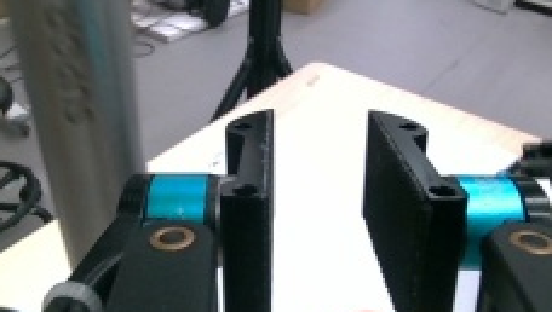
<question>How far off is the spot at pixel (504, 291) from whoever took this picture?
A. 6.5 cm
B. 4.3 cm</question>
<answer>A</answer>
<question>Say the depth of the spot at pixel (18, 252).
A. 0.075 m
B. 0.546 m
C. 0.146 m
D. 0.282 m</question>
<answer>B</answer>
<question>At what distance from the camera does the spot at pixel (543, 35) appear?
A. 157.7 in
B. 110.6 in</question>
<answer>B</answer>
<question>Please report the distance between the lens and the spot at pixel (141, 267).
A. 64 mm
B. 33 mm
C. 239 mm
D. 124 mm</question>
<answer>A</answer>
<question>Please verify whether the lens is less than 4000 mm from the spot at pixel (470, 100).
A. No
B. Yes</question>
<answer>B</answer>
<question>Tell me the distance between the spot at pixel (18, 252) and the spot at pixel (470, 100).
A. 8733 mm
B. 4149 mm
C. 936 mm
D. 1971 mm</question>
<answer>D</answer>
